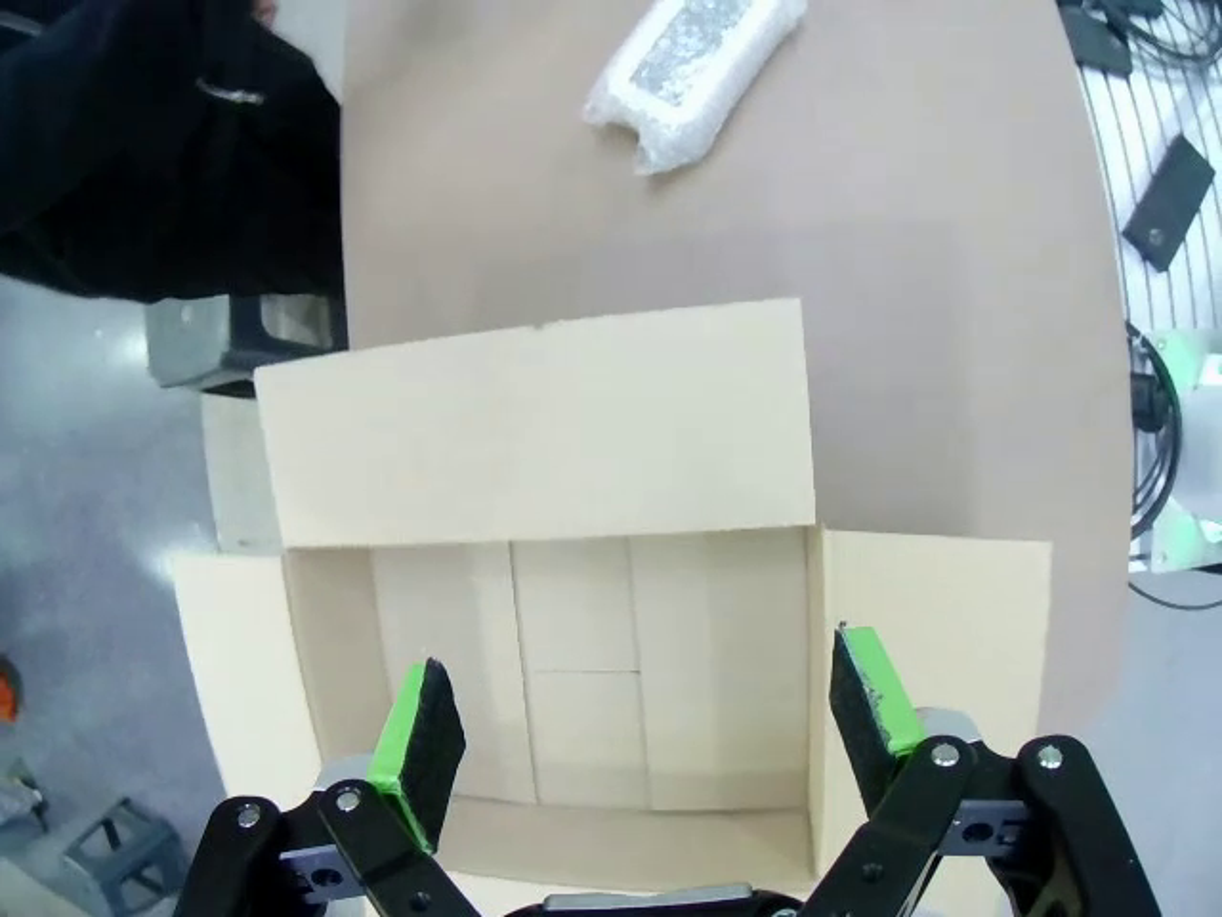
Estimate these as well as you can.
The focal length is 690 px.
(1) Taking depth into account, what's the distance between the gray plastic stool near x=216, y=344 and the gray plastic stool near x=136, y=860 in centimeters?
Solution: Approximately 192.7 centimetres.
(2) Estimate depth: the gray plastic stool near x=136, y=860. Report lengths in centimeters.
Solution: Looks like 170.9 centimetres.
